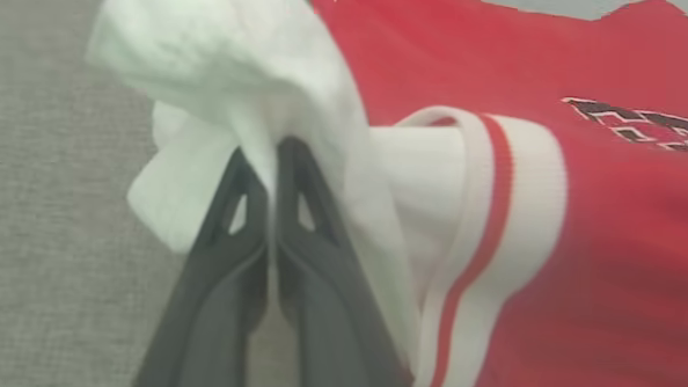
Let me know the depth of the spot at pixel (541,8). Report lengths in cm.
I'd estimate 61.5 cm.

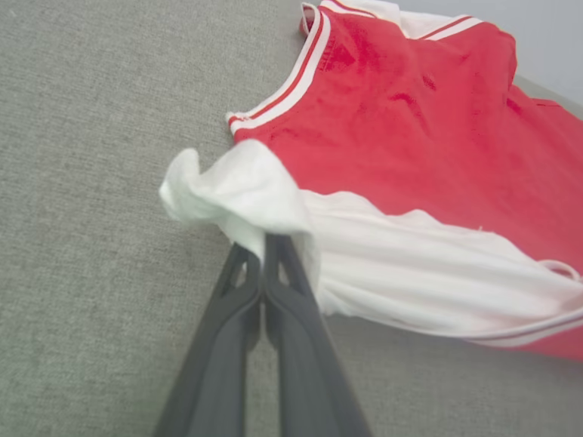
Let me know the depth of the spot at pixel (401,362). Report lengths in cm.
I'd estimate 17.7 cm.

